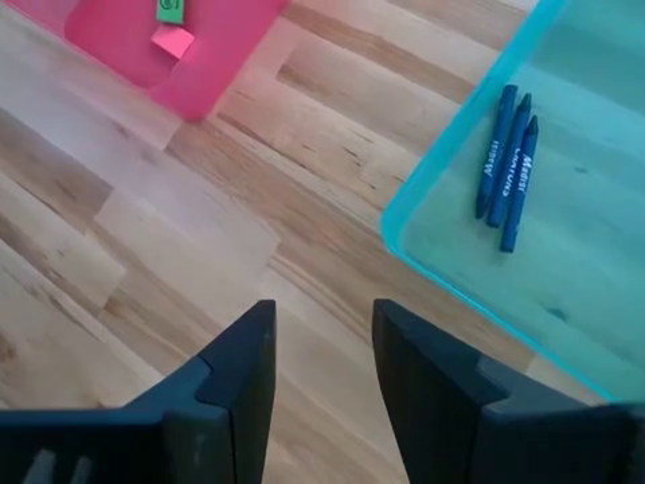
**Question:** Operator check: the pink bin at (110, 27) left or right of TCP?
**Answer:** left

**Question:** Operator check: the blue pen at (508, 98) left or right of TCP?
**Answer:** right

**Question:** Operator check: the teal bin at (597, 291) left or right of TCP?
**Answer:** right

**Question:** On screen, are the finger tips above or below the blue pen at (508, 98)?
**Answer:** below

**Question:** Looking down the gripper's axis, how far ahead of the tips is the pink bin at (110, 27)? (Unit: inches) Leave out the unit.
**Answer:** 12.2

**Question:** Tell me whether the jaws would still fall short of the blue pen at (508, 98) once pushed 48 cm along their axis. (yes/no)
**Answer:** no

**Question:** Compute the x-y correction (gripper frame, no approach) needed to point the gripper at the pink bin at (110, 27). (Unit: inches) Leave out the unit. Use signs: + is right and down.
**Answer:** [-6.4, -3.9]

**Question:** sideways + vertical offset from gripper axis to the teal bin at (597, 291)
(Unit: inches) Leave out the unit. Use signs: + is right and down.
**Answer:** [6.8, 2.4]

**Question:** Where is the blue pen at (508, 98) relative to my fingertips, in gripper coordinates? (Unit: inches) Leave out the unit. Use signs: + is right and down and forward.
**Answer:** [5.1, -1.8, 7.8]

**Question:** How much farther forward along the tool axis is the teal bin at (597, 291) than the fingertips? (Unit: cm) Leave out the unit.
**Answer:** 13.5

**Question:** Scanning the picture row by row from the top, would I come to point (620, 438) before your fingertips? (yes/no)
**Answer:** no

